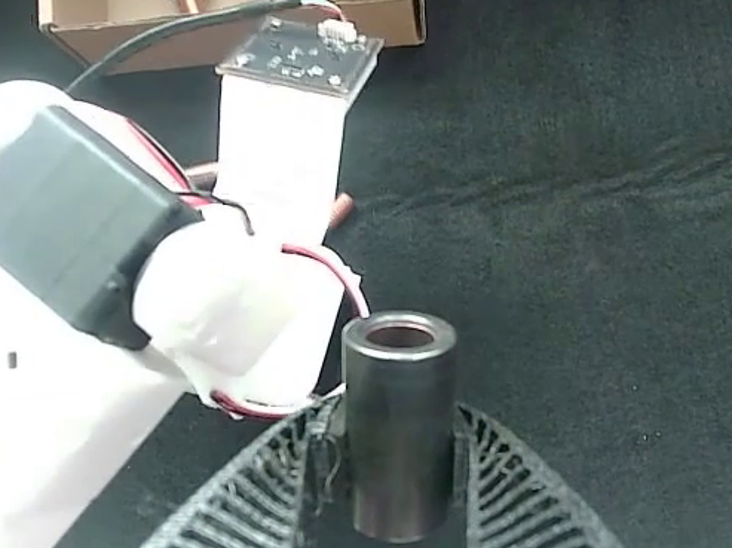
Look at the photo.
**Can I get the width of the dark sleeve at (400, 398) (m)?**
0.018

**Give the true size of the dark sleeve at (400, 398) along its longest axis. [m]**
0.041

